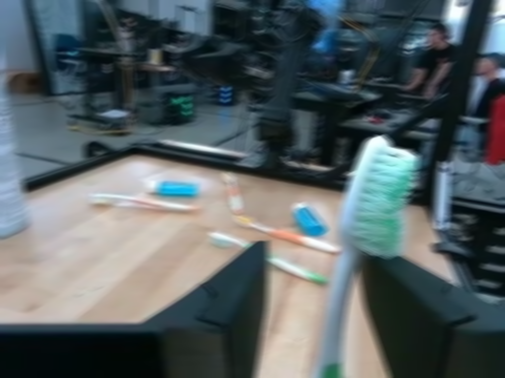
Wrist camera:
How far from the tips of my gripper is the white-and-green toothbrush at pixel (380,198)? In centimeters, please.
approx. 3.2 cm
